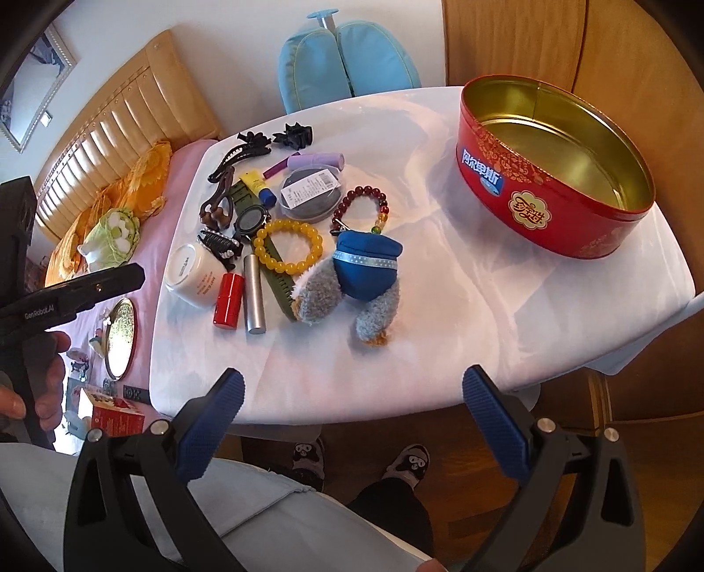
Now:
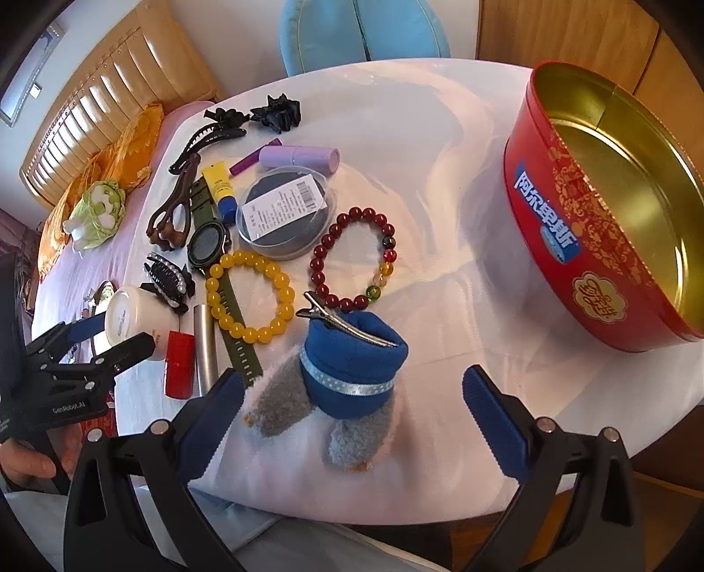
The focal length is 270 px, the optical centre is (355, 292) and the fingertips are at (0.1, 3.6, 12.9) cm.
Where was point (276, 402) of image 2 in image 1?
[319, 283]
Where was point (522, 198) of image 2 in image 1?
[467, 166]
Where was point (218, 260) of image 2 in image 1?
[263, 227]
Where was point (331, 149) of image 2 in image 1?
[339, 153]
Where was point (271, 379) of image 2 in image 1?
[314, 271]
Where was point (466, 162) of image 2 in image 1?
[431, 155]
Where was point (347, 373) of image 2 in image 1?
[367, 251]
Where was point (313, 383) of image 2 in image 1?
[344, 267]
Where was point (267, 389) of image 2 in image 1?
[312, 275]
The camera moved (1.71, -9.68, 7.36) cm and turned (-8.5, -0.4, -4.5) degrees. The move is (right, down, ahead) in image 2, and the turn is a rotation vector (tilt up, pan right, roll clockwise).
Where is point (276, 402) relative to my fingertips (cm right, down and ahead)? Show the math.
In image 1: (319, 283)
Lens distortion: small
Corrected for the turn = (319, 283) rotated by (8.5, 0.4, 4.5) degrees = (323, 240)
Parallax in y = 240 - 402 = -162 px
Pixels from centre = 240 - 292 = -52 px
Depth = (focal length * move down - pixels from centre * move ahead) / parallax = (270 * (-9.68) - (-52) * 7.36) / (-162) = (-2613.6 - (-382.72)) / (-162) = -2230.88 / (-162) = 13.8 cm
Right of the camera: about -4.4 cm
Down from the camera: about 6.2 cm
From the fingertips = (right, down, depth) - fingertips = (-4.4, 6.2, 13.8) - (0.1, 3.6, 12.9) = (-4.5, 2.6, 0.9) cm
Would closing now pinch that exact spot? no
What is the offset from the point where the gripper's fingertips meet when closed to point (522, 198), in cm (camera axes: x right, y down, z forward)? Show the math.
In image 1: (467, 166)
Lens distortion: too large to triangulate
Depth: about 15.6 cm
Right of the camera: about 11.9 cm
Down from the camera: about -6.7 cm
From the fingertips = (right, down, depth) - fingertips = (11.9, -6.7, 15.6) - (0.1, 3.6, 12.9) = (11.8, -10.3, 2.7) cm
Would closing now pinch that exact spot? no
